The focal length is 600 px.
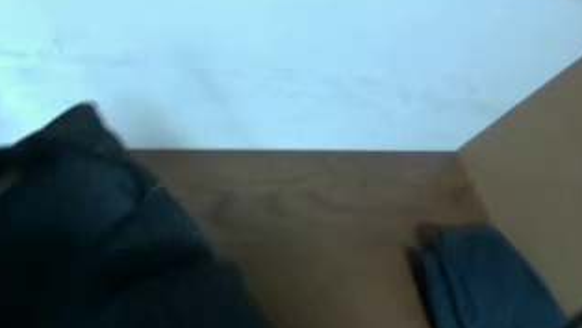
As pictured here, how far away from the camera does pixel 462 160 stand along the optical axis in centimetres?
108.6

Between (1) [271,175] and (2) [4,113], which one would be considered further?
(1) [271,175]

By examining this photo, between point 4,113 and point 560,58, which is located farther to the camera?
point 560,58

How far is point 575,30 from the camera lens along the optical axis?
2.806ft

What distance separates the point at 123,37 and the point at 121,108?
0.107 meters

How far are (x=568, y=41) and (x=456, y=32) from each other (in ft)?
0.786

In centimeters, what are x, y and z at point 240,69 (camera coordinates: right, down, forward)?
(-5.4, -9.9, 63.3)

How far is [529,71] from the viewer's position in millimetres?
915

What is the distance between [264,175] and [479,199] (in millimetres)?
451

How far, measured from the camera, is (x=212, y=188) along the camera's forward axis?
722 millimetres

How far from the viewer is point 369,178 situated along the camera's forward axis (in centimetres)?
91.6

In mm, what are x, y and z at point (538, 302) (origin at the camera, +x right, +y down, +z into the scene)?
(363, 205, 907)

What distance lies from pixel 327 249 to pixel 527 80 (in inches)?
16.67

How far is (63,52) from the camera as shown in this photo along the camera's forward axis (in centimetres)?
51.0

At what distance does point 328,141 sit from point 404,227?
172 mm

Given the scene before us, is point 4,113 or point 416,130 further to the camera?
point 416,130

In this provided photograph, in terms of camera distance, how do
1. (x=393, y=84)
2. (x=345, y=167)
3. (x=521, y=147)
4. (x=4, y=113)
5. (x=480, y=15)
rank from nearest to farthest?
1. (x=4, y=113)
2. (x=480, y=15)
3. (x=393, y=84)
4. (x=345, y=167)
5. (x=521, y=147)

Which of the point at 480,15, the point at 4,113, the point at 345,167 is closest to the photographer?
the point at 4,113

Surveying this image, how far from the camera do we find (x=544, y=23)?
798mm

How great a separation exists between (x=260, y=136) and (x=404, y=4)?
0.244 metres

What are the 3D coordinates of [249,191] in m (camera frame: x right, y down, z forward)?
(-0.053, 0.035, 0.758)

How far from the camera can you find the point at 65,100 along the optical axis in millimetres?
565

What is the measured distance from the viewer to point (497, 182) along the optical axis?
1032 millimetres
